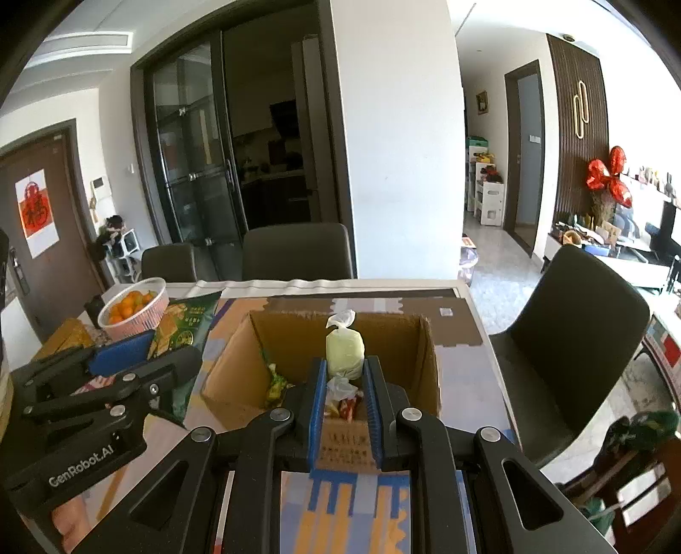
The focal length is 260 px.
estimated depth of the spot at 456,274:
143.8 cm
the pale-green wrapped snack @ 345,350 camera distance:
12.2 cm
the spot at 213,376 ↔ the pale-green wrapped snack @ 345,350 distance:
19.9 cm
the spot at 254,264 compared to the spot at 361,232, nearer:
the spot at 254,264
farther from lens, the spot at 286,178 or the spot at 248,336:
the spot at 286,178
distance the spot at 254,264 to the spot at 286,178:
273.6 cm
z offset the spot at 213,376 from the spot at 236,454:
18.7 cm
